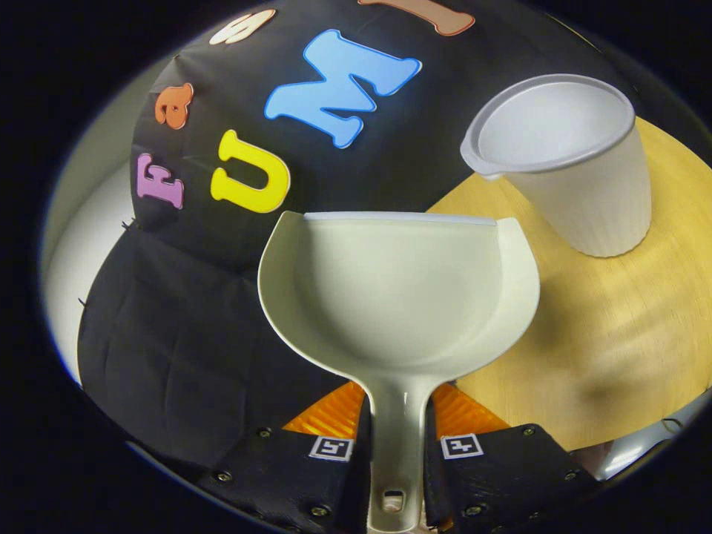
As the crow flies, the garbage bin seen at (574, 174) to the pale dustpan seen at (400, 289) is 18.5 centimetres.
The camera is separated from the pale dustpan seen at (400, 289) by 16.8 centimetres.
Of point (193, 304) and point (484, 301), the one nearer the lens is point (484, 301).
